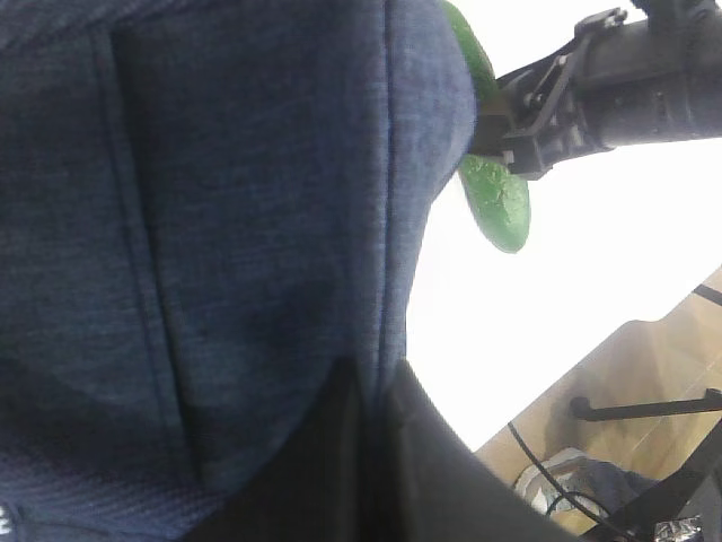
How far back from the lens is the spot at (539, 342) in millimetres?
Answer:
Approximately 452 mm.
How far back from the lens is the spot at (700, 494) in millimetres?
Answer:
Approximately 562 mm.
How far back from the lens is the spot at (271, 489) in millimetres?
Answer:
Approximately 72 mm.
How far back from the lens is the spot at (429, 365) in millimetres?
Answer:
Approximately 392 mm.
How far back from the lens is the spot at (562, 294) in millimetres?
Answer:
Approximately 463 mm.
